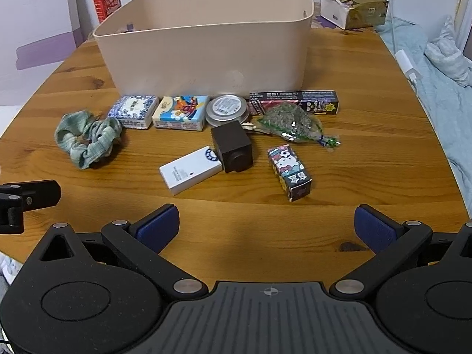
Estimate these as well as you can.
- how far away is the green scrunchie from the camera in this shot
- 298 mm.
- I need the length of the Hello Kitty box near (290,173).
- 56 mm.
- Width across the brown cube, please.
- 37 mm.
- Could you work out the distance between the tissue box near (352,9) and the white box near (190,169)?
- 465 mm.
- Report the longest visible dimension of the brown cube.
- 53 mm.
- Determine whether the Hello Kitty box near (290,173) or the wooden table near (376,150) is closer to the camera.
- The Hello Kitty box.
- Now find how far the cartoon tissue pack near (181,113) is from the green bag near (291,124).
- 133 mm.
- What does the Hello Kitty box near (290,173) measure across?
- 27 mm.
